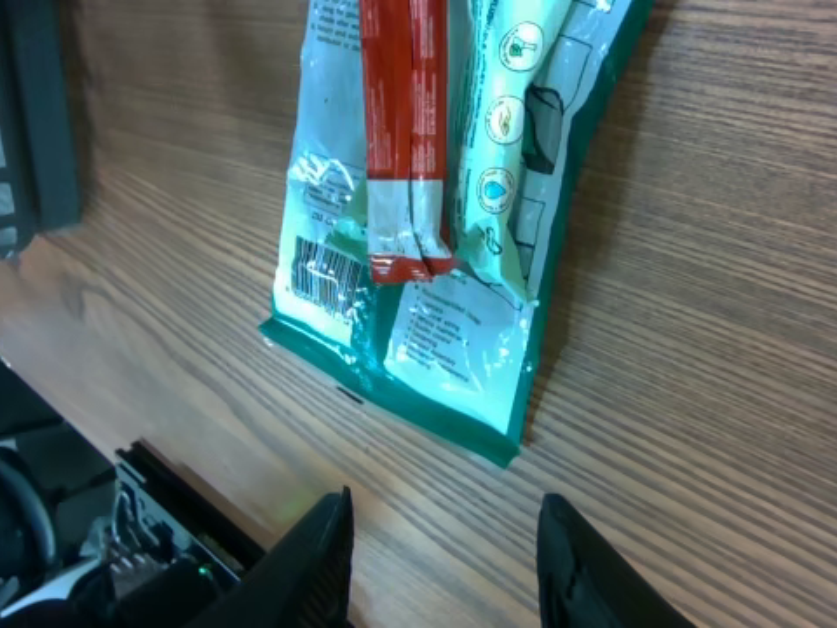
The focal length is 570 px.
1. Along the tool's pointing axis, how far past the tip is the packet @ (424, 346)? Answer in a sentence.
Ignoring sideways offset, the packet @ (424, 346) is ahead of the fingertips along the approach axis by 13.4 cm.
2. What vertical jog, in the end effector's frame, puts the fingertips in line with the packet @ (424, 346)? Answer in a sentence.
The gripper's vertical error to the packet @ (424, 346), expressed in its own frame, is 3.8 cm down.
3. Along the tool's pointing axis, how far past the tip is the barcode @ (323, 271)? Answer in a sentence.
Ignoring sideways offset, the barcode @ (323, 271) is ahead of the fingertips along the approach axis by 16.1 cm.
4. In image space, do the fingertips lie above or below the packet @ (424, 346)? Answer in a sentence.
The fingertips appear below the packet @ (424, 346) in the photo.
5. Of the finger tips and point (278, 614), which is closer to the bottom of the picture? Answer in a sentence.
Point (278, 614) is nearer the bottom of the picture than the finger tips.
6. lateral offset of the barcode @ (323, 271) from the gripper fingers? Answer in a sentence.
Relative to the jaws, the side-to-side position of the barcode @ (323, 271) is 5.4 cm to the left.
